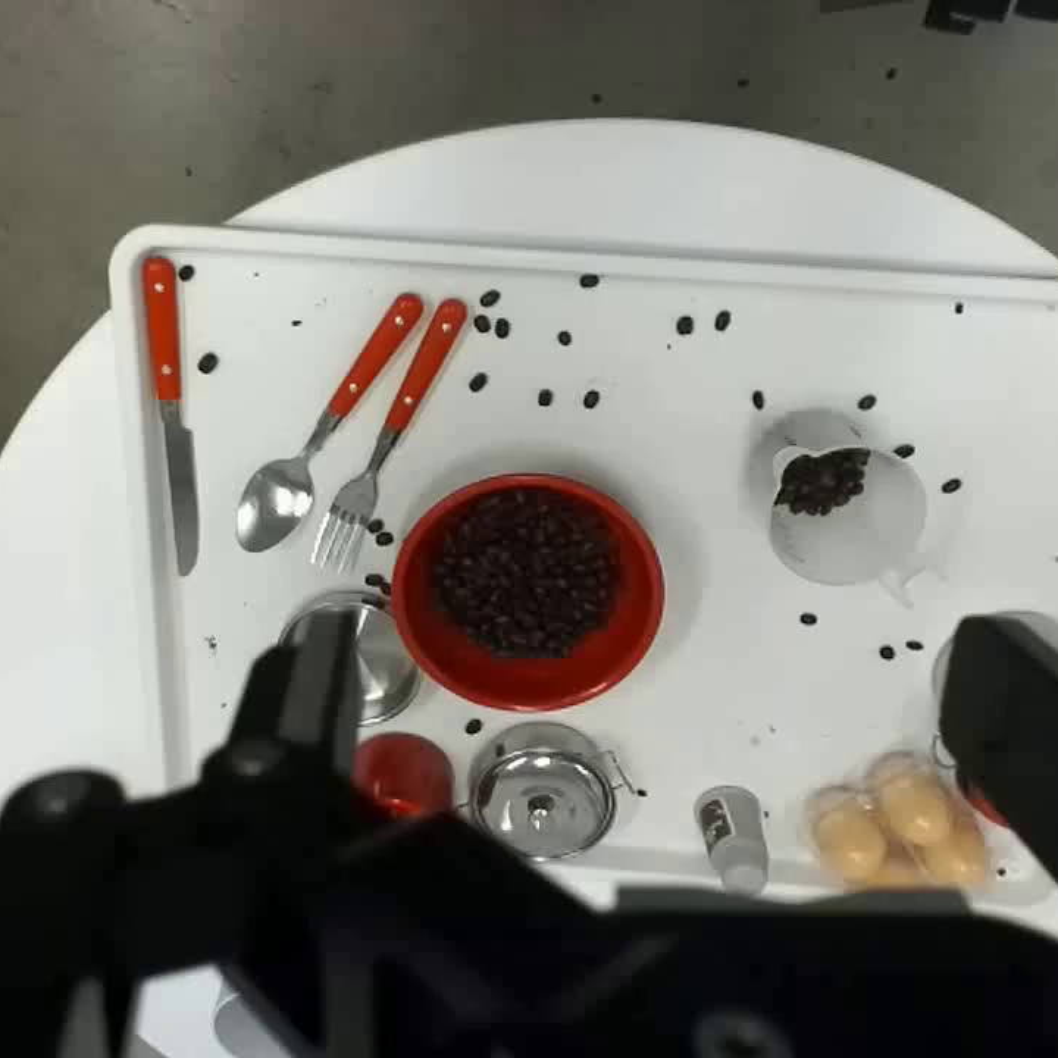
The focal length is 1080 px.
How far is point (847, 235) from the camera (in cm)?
60.2
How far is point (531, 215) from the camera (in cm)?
61.0
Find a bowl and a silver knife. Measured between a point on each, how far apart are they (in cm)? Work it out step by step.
Bowl: pixel (519, 679), depth ≈ 69.6 cm
Silver knife: pixel (174, 426), depth ≈ 68.2 cm
Difference in the image plane ≈ 27.3 cm
Depth difference = 69.6 - 68.2 = 1.4 cm
Total distance = sqrt(difference in the image plane^2 + depth difference^2) = sqrt(27.3^2 + 1.4^2) = 27.3 cm
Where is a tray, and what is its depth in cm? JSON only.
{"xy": [1046, 390], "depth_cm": 63.0}
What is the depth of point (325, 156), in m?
1.40
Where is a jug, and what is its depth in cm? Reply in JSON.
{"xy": [873, 535], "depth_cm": 67.4}
